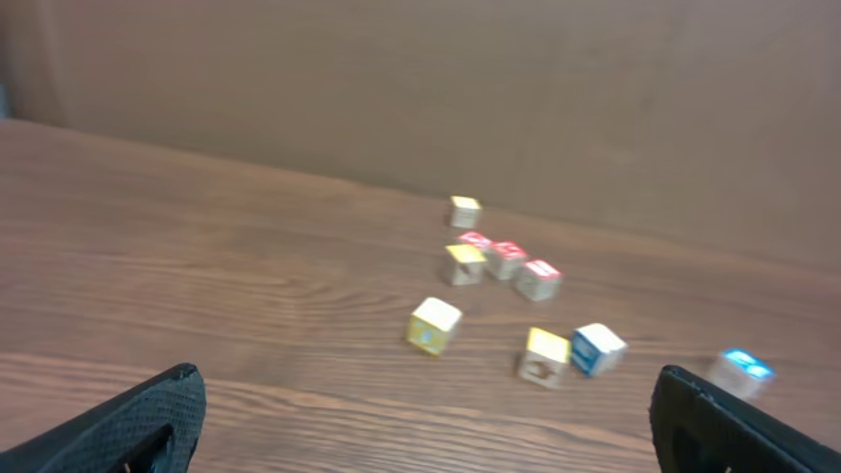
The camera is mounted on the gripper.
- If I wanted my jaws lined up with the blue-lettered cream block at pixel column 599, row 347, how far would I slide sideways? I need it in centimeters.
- That's 14.6 cm right.
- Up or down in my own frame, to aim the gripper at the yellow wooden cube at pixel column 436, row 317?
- In the gripper frame, pointing straight at the yellow wooden cube at pixel column 436, row 317 requires the gripper to move down.
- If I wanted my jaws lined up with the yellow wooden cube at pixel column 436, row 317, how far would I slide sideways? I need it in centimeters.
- That's 1.2 cm right.
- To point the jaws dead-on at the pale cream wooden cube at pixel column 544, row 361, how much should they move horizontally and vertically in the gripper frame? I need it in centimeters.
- Move the gripper 9.5 cm right and 15.9 cm down.
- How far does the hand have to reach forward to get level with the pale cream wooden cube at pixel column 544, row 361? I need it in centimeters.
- 18.3 cm forward.
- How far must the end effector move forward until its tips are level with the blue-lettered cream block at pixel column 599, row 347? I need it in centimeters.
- 20.3 cm in the pointing direction.
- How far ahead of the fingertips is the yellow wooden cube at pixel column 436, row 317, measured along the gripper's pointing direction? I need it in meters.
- 0.207 m from the fingertips.
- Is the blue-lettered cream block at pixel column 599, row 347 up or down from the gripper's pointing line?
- The gripper should go down.
